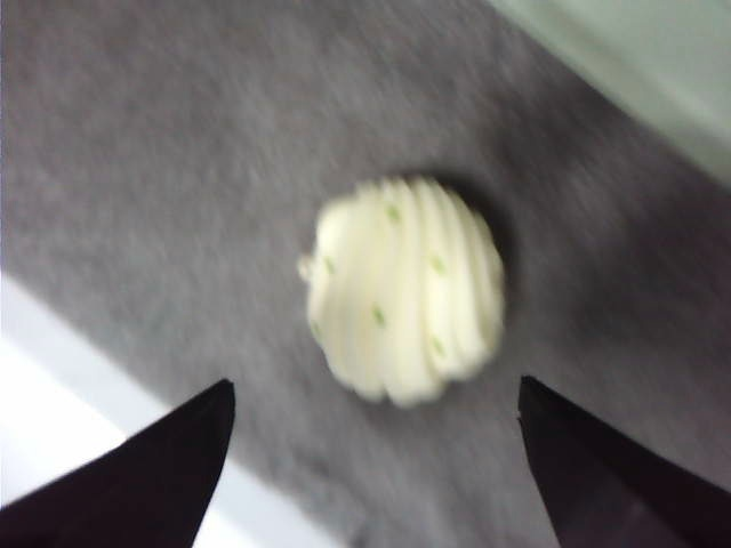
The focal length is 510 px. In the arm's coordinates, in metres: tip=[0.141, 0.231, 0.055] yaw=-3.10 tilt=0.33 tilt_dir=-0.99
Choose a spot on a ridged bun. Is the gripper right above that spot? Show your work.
Ridged bun: pixel (406, 291)
Where the gripper would land: (385, 382)
Error right in the picture: about 0.006 m
Error up in the picture: about 0.025 m
Picture right, in the arm's axes = (cos(yaw), sin(yaw)) = (cos(-3.10), sin(-3.10)) = (-0.999, -0.042)
Picture up, in the arm's axes = (-sin(yaw), cos(yaw)) = (0.042, -0.999)
Move = error right * picture right + error up * picture up = 0.006 * (-0.999, -0.042) + 0.025 * (0.042, -0.999) = (-0.005, -0.025) m
New position = tip + move = (0.141, 0.231) + (-0.005, -0.025) = (0.136, 0.206) m
Length of the move = sqrt((-0.005)^2 + (-0.025)^2) = 0.025 m
Lined up (within 0.02 m)? 0.025 >= 0.02, so no
